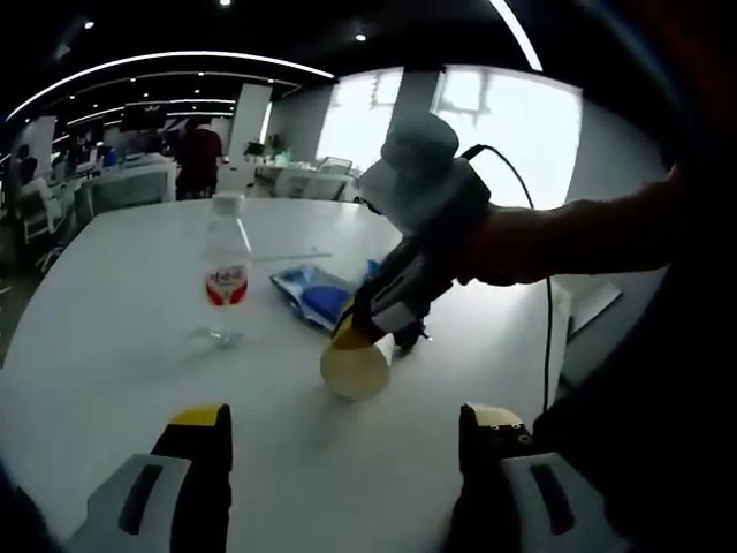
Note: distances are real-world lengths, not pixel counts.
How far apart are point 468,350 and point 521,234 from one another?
0.295 m

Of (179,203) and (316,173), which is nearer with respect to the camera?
(179,203)

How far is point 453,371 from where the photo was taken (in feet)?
1.112

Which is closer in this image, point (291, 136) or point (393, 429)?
point (393, 429)

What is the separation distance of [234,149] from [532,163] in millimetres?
5133

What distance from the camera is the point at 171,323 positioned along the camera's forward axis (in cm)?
29.1

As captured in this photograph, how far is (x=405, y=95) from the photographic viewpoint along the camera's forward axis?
7.879 feet

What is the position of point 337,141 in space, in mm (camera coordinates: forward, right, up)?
(3610, -354, 2580)

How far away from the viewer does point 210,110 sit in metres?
3.357

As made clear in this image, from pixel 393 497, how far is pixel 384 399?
0.125m

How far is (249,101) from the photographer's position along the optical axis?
3552 mm

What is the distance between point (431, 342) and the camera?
0.386 meters

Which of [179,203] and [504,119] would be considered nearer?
[179,203]

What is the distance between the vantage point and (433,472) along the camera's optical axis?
20.0 cm

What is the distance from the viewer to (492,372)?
34.8cm

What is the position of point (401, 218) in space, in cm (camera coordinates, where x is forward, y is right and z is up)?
(15.9, 2.9, 5.0)

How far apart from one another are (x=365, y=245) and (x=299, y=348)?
42.4cm

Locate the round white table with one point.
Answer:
(115, 346)
